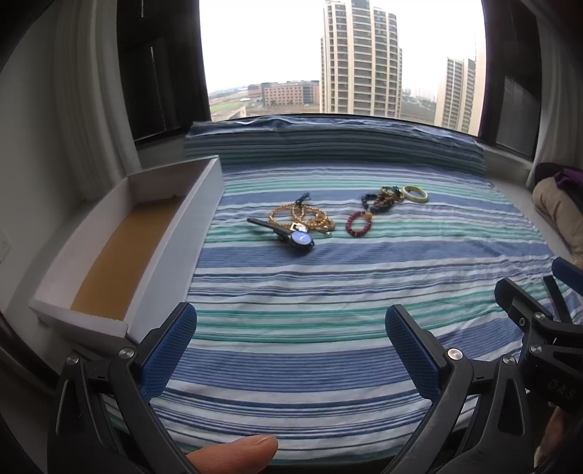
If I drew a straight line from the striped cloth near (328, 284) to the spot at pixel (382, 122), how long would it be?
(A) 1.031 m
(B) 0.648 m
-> (B) 0.648 m
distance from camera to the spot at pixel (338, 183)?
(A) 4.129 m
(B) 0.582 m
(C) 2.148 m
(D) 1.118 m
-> (B) 0.582 m
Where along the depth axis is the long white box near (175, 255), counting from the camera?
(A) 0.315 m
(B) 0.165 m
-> (A) 0.315 m
